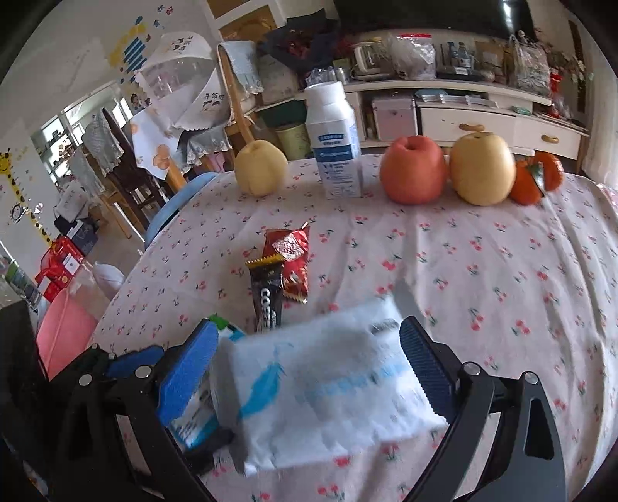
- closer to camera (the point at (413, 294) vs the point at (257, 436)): The point at (257, 436)
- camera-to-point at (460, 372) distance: 6.4 centimetres
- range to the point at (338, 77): 94.5 centimetres
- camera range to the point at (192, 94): 102.6 centimetres
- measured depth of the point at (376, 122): 103.8 centimetres
